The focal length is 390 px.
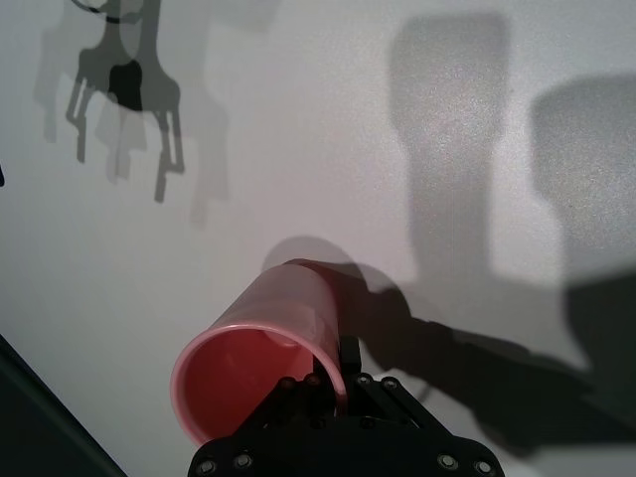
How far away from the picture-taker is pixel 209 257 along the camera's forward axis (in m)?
0.259

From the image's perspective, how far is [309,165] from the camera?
20.9cm

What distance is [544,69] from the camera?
0.500 feet

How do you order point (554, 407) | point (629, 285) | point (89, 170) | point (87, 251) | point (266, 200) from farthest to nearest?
point (87, 251) → point (89, 170) → point (266, 200) → point (554, 407) → point (629, 285)

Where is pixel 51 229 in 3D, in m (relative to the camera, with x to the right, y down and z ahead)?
(-0.229, -0.008, 0.336)

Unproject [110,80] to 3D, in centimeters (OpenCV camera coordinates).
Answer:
(-13.8, -10.6, 26.1)

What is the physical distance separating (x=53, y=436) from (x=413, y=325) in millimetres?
947

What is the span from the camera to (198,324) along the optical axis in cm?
28.1

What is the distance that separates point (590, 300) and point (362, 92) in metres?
0.137

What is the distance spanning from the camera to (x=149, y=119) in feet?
0.831

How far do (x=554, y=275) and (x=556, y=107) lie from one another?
7.0 cm

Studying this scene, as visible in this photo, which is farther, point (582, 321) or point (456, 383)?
point (456, 383)

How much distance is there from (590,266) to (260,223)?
6.52 inches

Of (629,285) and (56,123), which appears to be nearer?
(629,285)

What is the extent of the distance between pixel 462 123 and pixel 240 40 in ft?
0.413

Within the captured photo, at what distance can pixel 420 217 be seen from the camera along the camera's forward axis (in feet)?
0.620

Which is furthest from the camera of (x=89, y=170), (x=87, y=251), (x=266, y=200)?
(x=87, y=251)

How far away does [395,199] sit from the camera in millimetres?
193

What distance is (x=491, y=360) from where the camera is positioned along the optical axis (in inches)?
7.49

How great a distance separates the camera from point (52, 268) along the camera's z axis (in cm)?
35.1

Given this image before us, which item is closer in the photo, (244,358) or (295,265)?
(244,358)

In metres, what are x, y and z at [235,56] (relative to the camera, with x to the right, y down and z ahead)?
(-0.044, -0.100, 0.214)

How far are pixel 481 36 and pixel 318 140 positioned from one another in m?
0.087
